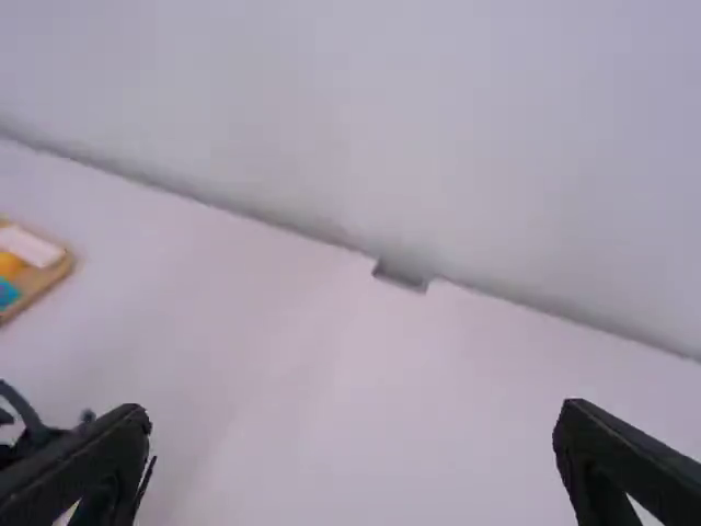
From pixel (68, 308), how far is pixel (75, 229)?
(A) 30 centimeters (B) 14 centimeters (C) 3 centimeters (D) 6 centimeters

B

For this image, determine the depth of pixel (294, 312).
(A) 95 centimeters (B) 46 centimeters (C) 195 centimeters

B

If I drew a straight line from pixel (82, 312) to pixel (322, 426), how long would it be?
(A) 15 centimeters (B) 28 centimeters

B

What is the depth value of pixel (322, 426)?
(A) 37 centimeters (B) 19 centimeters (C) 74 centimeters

A

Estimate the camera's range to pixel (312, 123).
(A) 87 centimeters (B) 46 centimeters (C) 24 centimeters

B

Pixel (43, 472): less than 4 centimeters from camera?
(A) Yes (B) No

B

